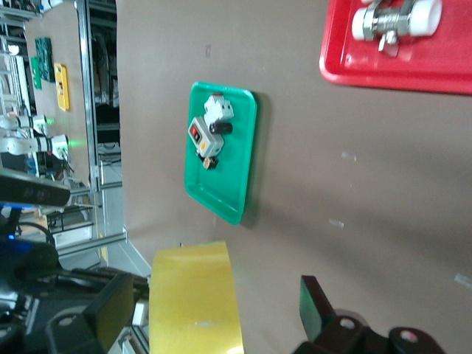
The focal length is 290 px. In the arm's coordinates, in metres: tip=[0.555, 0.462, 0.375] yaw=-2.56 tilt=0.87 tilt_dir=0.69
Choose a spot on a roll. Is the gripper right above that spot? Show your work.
Roll: pixel (194, 299)
Where the gripper would land: (232, 275)
Offset right in the image ≈ -0.011 m
Offset up in the image ≈ -0.011 m
Image right, in the arm's axes = (cos(yaw), sin(yaw)) = (cos(-2.56), sin(-2.56)) = (-0.836, -0.549)
Image up, in the arm's axes = (-sin(yaw), cos(yaw)) = (0.549, -0.836)
Move = offset right · image right + offset up · image up = -0.011 · (-0.836, -0.549) + (-0.011) · (0.549, -0.836) = (0.003, 0.015) m
Goal = tip + move = (0.555, 0.462) + (0.003, 0.015) = (0.558, 0.477) m
Distance to move = √(0.003² + 0.015²) = 0.015 m
Lined up (within 0.02 m)? 0.015 < 0.02, so yes
